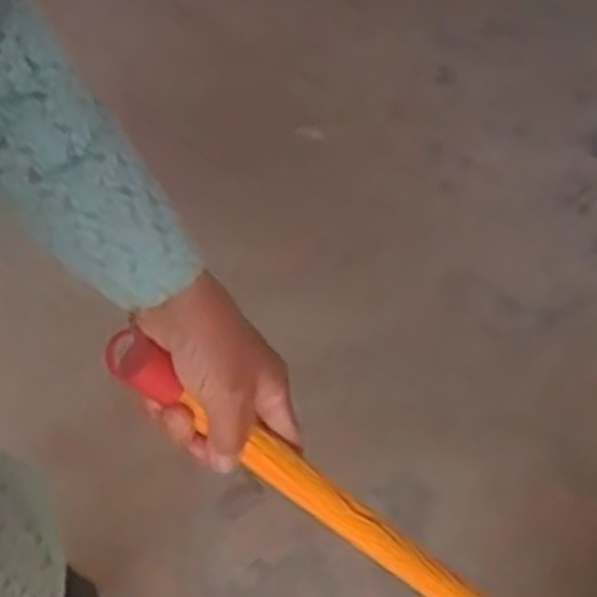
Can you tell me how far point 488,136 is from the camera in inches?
62.52

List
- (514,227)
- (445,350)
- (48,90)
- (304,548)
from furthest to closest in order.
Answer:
(514,227) → (445,350) → (304,548) → (48,90)

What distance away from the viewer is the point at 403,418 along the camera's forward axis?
128.9 cm

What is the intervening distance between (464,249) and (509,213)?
0.344ft

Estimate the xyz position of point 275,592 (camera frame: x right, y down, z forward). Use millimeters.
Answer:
(-28, 366, 1219)

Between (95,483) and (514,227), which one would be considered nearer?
(95,483)

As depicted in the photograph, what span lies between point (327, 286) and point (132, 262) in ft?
3.055

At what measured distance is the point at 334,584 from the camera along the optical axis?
1.208 meters

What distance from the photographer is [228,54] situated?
165.6 centimetres

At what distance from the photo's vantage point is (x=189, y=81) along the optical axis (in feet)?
5.449

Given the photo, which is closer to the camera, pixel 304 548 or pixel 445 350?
pixel 304 548

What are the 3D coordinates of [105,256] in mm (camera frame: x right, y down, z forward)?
(-98, -22, 485)

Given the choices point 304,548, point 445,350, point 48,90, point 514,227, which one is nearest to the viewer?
point 48,90

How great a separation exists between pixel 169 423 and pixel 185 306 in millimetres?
68

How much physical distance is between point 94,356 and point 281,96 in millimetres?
590

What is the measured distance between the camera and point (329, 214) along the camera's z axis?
4.959 ft

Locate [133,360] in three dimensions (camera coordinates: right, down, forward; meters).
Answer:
(-0.088, 0.033, 0.511)

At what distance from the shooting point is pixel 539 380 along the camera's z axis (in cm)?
136.9

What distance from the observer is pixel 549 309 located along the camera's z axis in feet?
4.762

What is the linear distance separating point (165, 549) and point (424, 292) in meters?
0.531

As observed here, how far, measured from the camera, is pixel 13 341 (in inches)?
52.80

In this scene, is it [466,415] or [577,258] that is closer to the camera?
[466,415]

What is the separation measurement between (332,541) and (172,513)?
0.719 feet
